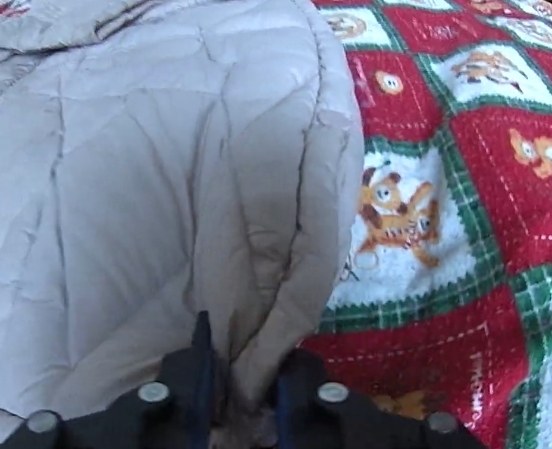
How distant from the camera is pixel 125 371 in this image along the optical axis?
104 millimetres

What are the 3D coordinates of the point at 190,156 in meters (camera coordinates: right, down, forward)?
(-0.035, -0.028, 0.146)

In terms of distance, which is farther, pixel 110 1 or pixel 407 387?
pixel 110 1

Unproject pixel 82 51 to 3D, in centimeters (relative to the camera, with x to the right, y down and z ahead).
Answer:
(-13.2, -12.3, 20.8)

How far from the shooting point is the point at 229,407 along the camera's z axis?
9.4 cm

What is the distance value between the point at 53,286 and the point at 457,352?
145 mm

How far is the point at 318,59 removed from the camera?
0.565 ft

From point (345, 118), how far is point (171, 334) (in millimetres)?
106

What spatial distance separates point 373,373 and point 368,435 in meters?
0.053

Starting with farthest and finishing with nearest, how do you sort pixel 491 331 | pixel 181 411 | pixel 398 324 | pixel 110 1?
1. pixel 110 1
2. pixel 398 324
3. pixel 491 331
4. pixel 181 411

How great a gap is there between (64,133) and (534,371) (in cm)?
21.7

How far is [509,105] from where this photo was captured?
0.151 m

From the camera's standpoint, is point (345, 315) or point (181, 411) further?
point (345, 315)

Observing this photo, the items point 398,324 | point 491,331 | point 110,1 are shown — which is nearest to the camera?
point 491,331

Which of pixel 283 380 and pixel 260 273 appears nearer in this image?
pixel 283 380

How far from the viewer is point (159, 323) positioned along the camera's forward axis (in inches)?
4.53

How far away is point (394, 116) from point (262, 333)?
5.41 inches

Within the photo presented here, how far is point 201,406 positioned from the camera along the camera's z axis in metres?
0.074

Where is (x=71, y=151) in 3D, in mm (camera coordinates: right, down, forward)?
(-93, -34, 146)

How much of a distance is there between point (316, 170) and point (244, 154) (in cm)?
2.8

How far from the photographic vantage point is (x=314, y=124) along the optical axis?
0.139 metres

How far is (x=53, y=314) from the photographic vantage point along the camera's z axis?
0.367 feet

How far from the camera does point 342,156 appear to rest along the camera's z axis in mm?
130
